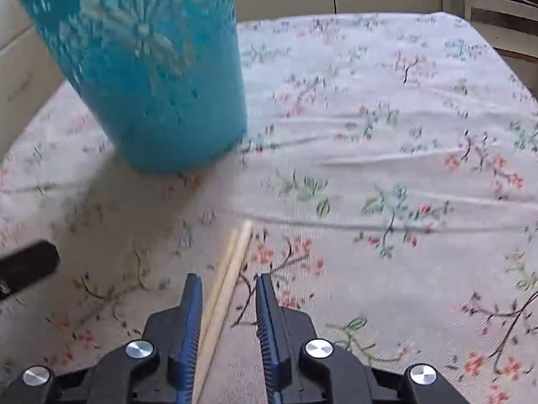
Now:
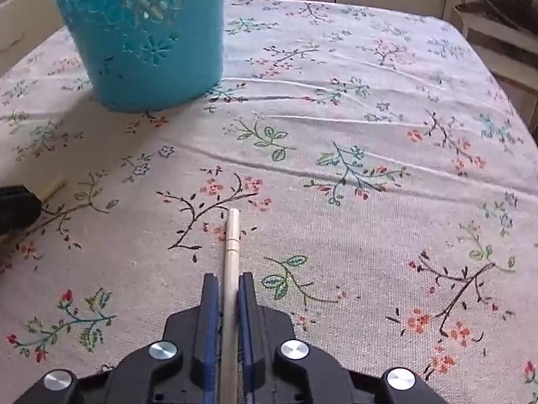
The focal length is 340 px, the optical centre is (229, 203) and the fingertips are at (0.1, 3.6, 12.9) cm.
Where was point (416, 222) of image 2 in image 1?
[464, 261]
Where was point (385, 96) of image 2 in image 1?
[416, 120]
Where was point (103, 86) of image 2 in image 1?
[127, 148]
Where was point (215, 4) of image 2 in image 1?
[231, 51]
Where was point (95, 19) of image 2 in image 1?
[107, 88]
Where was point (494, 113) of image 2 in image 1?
[523, 119]
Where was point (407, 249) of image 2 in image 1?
[459, 292]
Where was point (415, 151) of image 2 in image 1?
[454, 180]
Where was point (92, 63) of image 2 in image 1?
[112, 129]
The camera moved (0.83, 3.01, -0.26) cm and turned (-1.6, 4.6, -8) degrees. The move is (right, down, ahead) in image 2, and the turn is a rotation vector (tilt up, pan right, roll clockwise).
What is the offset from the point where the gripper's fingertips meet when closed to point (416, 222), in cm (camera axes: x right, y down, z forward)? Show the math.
In image 1: (464, 261)
Lens distortion: too large to triangulate
Depth by eye ≈ 14.4 cm
Right of the camera ≈ 8.9 cm
Down from the camera ≈ 0.9 cm
From the fingertips = (right, down, depth) - fingertips = (8.9, 0.9, 14.4) - (0.1, 3.6, 12.9) = (8.8, -2.7, 1.5) cm
If I closed now, would that point be between the fingertips? no
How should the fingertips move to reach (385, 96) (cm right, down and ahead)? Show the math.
In image 1: (416, 120)
Lens distortion: too large to triangulate
Depth by eye ≈ 21.1 cm
Right of the camera ≈ 10.9 cm
Down from the camera ≈ -7.4 cm
From the fingertips = (right, down, depth) - fingertips = (10.9, -7.4, 21.1) - (0.1, 3.6, 12.9) = (10.8, -11.0, 8.2) cm
If I closed now, would that point be between the fingertips? no
